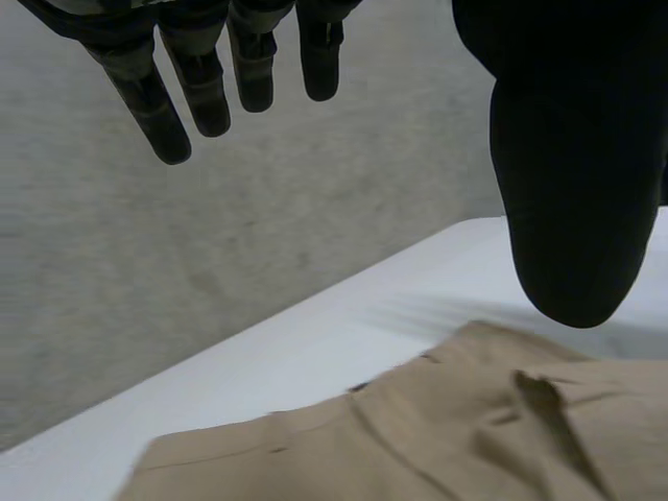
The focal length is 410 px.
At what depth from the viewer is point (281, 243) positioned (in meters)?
0.738

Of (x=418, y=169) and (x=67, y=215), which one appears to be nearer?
(x=67, y=215)

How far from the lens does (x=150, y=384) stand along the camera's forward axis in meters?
0.599

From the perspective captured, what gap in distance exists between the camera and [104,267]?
0.591 meters

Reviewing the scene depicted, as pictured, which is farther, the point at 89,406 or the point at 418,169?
the point at 418,169

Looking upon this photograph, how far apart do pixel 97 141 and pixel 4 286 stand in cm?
22.9

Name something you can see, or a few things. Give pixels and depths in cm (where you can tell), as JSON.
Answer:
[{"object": "tan garment", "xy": [438, 438]}, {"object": "wall", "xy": [209, 261], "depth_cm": 67.1}]

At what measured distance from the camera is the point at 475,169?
100.4cm

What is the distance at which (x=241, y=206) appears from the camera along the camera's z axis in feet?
2.284

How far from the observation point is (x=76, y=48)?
1.845 feet

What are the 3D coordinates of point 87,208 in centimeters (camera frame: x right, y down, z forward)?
(-35.1, -6.5, 57.6)

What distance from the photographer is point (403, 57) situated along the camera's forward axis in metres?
0.873

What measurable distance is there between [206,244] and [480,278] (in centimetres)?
43.0

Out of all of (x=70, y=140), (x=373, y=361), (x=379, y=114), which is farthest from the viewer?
(x=379, y=114)

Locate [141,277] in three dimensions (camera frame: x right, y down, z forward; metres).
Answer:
(-0.293, 0.035, 0.618)

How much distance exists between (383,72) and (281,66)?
23.4cm

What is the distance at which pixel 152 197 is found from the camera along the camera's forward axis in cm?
62.2

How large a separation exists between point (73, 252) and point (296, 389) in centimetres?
37.8
